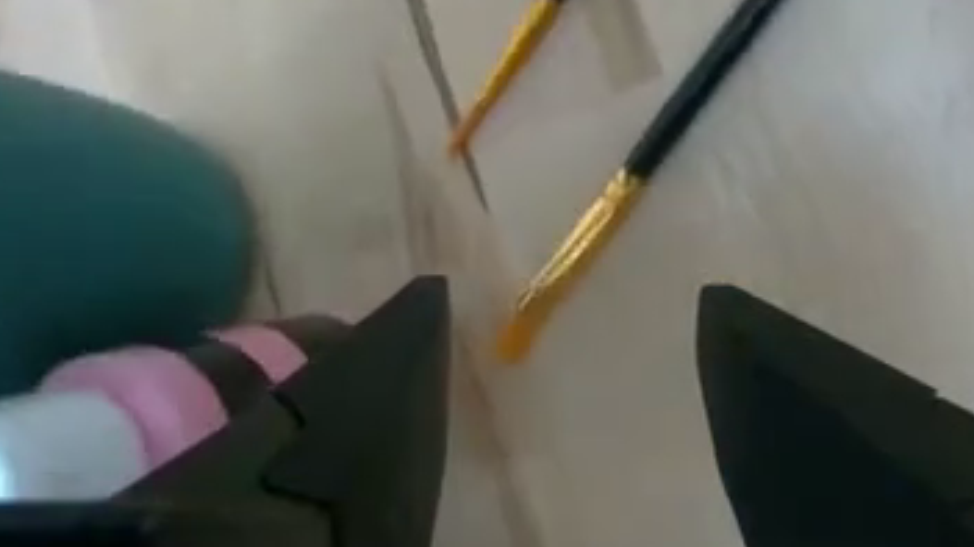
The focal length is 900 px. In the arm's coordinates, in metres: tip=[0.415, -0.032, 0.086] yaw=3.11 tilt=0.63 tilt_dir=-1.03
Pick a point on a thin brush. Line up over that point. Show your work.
Thin brush: at (611, 206)
Spot straight below the gripper: (682, 317)
Offset right in the picture ≈ -0.013 m
Offset up in the picture ≈ 0.022 m
Picture right, in the arm's axes = (cos(yaw), sin(yaw)) = (cos(3.11), sin(3.11)) = (-1.000, 0.032)
Picture up, in the arm's axes = (-sin(yaw), cos(yaw)) = (-0.032, -1.000)
Move = offset right × picture right + offset up × picture up = -0.013 × (-1.000, 0.032) + 0.022 × (-0.032, -1.000) = (0.012, -0.022) m
New position = tip + move = (0.415, -0.032) + (0.012, -0.022) = (0.427, -0.054) m
Length of the move = √(0.012² + (-0.022)²) = 0.025 m
Already lined up (within 0.02 m)? 0.025 ≥ 0.02, so no
